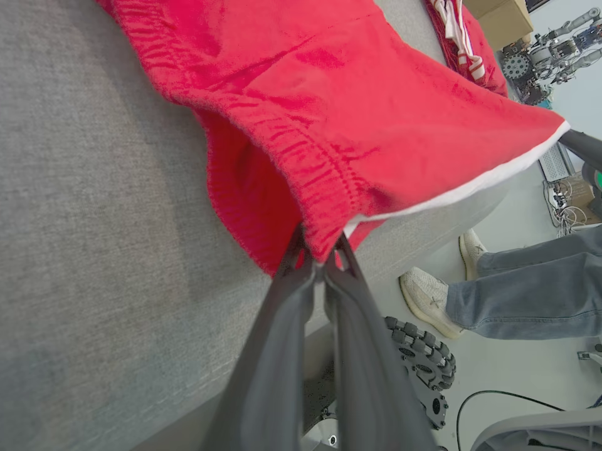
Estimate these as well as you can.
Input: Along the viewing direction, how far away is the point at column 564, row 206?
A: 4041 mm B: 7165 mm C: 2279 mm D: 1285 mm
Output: C
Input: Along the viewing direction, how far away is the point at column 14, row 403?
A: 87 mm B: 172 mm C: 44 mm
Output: A
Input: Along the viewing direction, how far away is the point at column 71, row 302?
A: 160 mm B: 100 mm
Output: B
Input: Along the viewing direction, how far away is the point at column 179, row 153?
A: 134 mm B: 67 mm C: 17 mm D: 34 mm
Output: A
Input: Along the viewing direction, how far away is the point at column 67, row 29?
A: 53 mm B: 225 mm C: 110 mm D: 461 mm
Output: C
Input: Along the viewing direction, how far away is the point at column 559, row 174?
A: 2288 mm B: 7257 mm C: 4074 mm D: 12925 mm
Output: A
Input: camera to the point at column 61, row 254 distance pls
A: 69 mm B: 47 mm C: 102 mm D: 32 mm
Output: C
